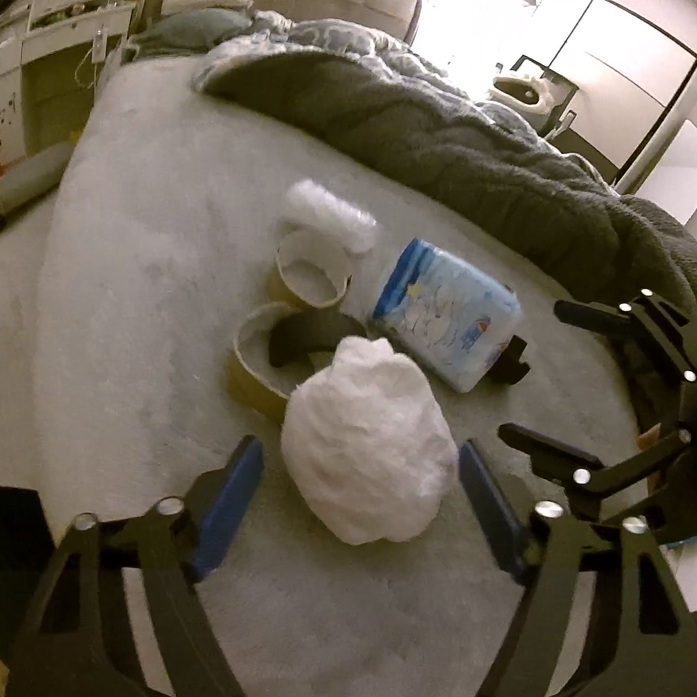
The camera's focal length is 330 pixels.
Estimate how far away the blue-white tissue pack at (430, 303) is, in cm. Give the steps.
Physical size ≈ 7.2 cm
Edge pixels: (390, 275), (501, 353)
Size in the image = √((501 − 390)² + (353 − 275)²) = 136 px
Distance from the camera = focal length × physical size ÷ size in the image = 330 × 7.2 ÷ 136 = 17.5 cm
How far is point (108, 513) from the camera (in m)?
0.09
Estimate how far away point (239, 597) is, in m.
0.09
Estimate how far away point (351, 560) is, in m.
0.11
